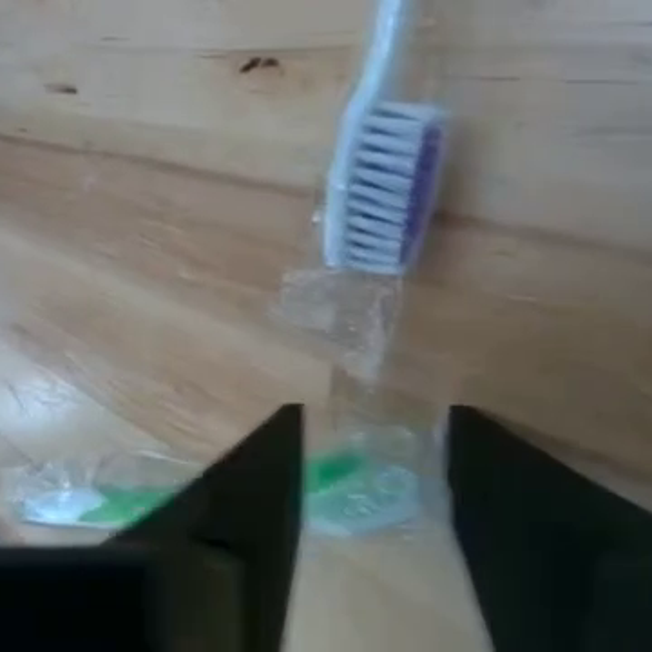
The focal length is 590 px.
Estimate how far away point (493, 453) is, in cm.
8.3
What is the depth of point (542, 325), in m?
0.09
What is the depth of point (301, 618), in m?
0.14
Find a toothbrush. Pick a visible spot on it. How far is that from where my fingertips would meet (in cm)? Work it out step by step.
Where the fingertips would meet: at (376, 429), depth ≈ 10.9 cm
Toothbrush: at (388, 145), depth ≈ 9.7 cm
Forward = object depth - fingertip depth = 9.7 - 10.9 = -1.2 cm
Right of the fingertips ≈ 0.1 cm
Down from the fingertips ≈ -4.9 cm
Distance = √(forward² + right² + down²) = √((-1.2)² + 0.1² + (-4.9)²) = 5.0 cm
